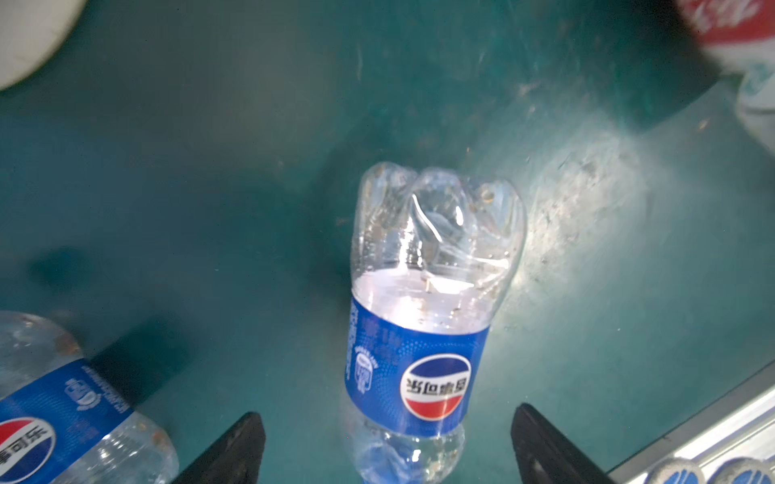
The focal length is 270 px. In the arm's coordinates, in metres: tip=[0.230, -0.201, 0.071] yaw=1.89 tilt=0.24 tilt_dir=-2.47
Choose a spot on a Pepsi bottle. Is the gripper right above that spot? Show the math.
Pepsi bottle: at (419, 335)
Going straight down, the gripper lands at: (380, 414)
Offset right in the image ≈ 0.013 m
Offset up in the image ≈ 0.032 m
Image right, in the arm's axes = (cos(yaw), sin(yaw)) = (cos(1.89), sin(1.89)) = (-0.314, 0.949)
Image up, in the arm's axes = (-sin(yaw), cos(yaw)) = (-0.949, -0.314)
Move = offset right · image right + offset up · image up = 0.013 · (-0.314, 0.949) + 0.032 · (-0.949, -0.314) = (-0.034, 0.002) m
Goal = tip + move = (0.230, -0.201) + (-0.034, 0.002) = (0.196, -0.199) m
Length of the move = √((-0.034)² + 0.002²) = 0.034 m
Lined up (within 0.02 m)? 0.034 ≥ 0.02, so no
